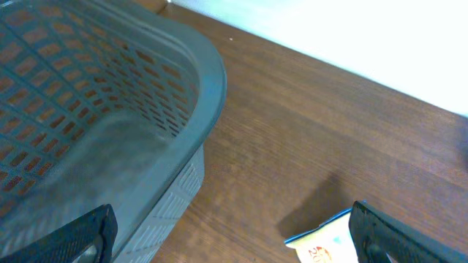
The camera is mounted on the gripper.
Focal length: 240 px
In the wrist camera view, aligning the jaws with the grey slotted basket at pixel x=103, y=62 takes a move of 19 cm to the left and 1 cm up.
Projected onto the approach axis, the distance from the fingertips to the grey slotted basket comes to 27 cm.
